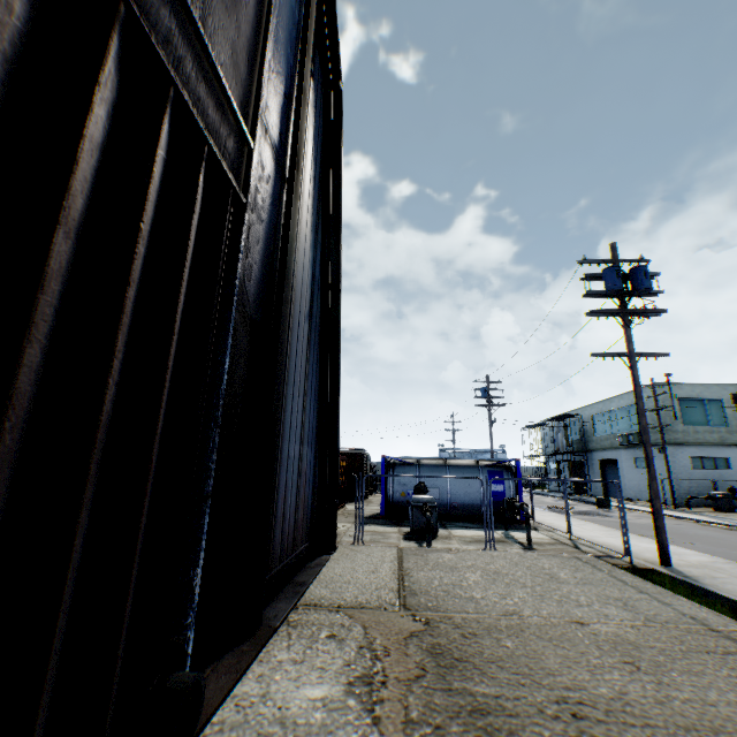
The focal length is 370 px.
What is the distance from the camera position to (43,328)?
1.66 m

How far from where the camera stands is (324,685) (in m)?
3.22

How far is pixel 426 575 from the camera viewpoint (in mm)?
6688

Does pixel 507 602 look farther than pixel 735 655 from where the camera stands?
Yes

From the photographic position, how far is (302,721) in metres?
2.76

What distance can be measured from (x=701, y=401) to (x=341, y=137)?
37213 mm

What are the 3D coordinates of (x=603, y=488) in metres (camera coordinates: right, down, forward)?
(25.32, 12.94, 39.62)

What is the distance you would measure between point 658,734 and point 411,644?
7.02 ft

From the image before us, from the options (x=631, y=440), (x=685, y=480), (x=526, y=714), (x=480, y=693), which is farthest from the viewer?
(x=631, y=440)

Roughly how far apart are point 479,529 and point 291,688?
1400 centimetres

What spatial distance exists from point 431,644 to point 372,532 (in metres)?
10.5

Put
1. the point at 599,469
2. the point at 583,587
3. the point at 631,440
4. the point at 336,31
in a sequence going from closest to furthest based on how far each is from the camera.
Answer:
the point at 583,587, the point at 336,31, the point at 631,440, the point at 599,469

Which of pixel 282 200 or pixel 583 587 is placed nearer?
pixel 282 200

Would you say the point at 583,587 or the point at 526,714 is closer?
the point at 526,714

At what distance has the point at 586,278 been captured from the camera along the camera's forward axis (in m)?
12.5

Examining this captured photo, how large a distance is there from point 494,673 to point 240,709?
7.53 feet

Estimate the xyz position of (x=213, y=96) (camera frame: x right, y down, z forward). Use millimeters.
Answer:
(-1323, -2327, 3148)

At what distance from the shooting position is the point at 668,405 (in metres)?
28.1

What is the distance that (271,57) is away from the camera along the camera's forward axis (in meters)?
5.01

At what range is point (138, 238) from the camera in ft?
7.29

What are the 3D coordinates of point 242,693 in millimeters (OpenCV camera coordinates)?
(-1053, 2717, 3078)

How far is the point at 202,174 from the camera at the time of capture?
294 cm

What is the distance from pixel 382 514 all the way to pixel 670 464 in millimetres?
26654
